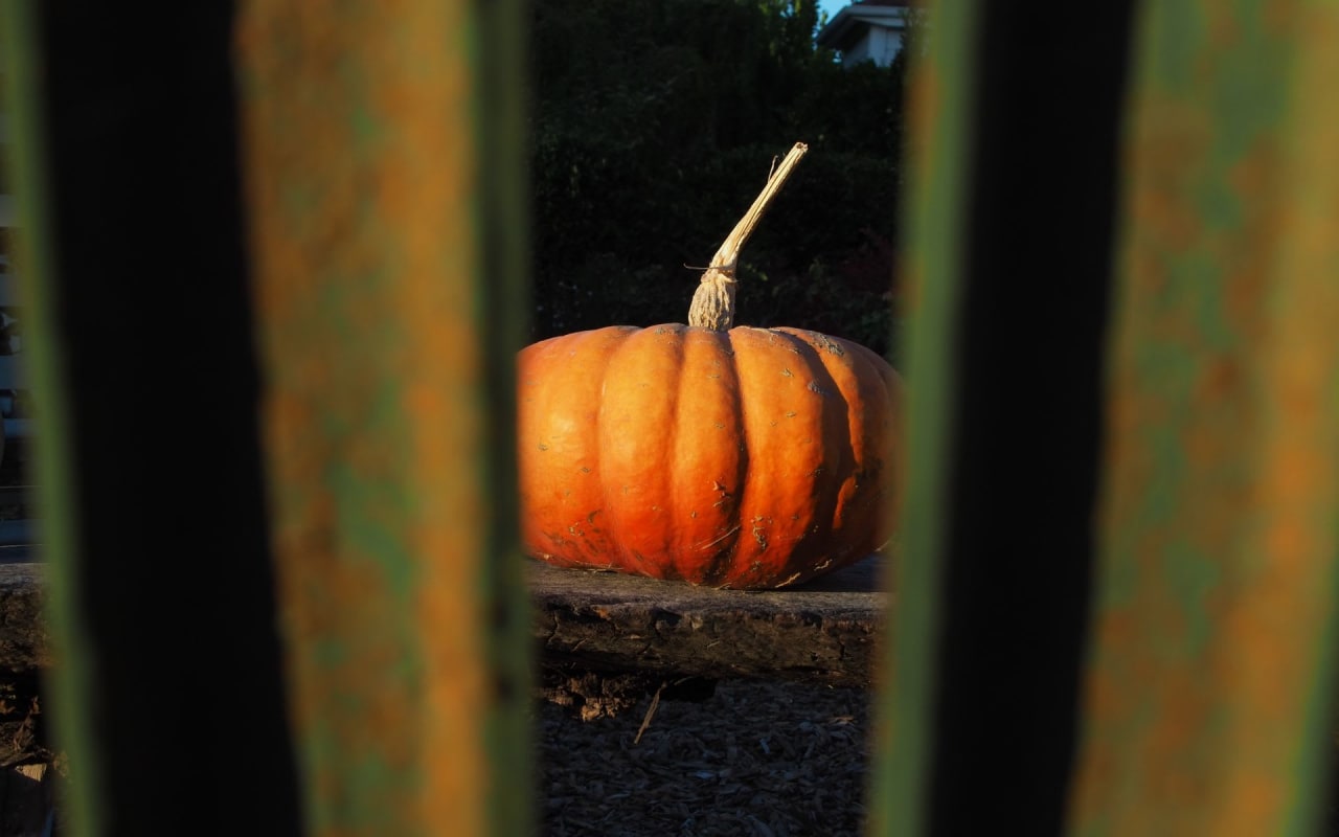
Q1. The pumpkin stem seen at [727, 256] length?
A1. 16 cm

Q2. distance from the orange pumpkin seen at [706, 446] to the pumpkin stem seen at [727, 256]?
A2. 21 cm

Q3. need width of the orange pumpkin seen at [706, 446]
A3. 31 cm

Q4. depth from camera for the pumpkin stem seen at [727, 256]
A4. 133 cm

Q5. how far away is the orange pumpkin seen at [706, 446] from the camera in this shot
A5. 117 cm

